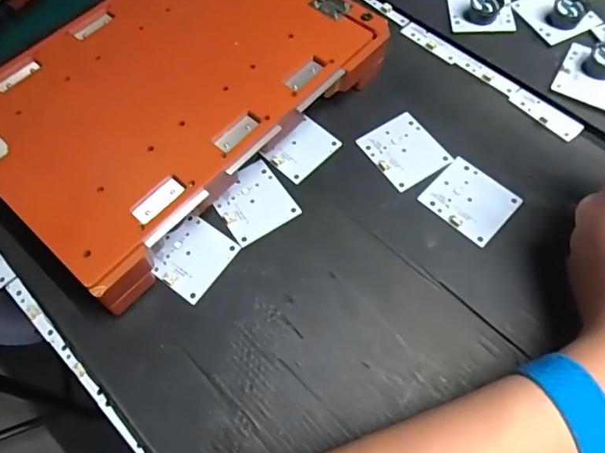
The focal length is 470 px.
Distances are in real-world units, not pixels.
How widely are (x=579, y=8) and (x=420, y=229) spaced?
20.1 centimetres

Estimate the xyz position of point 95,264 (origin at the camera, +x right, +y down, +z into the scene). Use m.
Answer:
(-0.103, 0.019, 0.228)

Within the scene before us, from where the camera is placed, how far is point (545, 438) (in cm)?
19.7

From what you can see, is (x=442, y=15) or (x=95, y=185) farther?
(x=442, y=15)

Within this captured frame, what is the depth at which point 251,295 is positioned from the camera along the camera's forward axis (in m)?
0.271

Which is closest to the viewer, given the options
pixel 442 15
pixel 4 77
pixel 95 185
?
pixel 95 185

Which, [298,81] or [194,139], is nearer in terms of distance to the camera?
[194,139]

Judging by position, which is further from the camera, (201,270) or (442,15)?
(442,15)

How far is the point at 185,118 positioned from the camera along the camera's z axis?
0.268m

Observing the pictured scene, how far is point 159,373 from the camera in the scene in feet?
0.819

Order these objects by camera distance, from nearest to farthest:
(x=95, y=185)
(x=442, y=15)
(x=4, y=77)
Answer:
(x=95, y=185), (x=4, y=77), (x=442, y=15)

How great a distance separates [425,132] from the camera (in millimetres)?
321

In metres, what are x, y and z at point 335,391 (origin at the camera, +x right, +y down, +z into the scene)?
(0.016, 0.086, 0.253)

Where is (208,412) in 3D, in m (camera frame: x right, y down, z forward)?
(-0.049, 0.096, 0.244)

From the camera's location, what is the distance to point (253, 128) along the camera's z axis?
0.885 ft

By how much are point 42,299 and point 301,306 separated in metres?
0.152

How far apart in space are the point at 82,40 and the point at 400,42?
22.5 cm

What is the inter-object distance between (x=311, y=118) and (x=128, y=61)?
0.125m

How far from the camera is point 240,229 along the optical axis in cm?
28.5

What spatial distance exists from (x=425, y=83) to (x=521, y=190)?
9.9cm

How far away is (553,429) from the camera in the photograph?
0.197 meters

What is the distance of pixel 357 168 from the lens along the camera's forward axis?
1.014ft

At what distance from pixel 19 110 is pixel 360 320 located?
9.10 inches
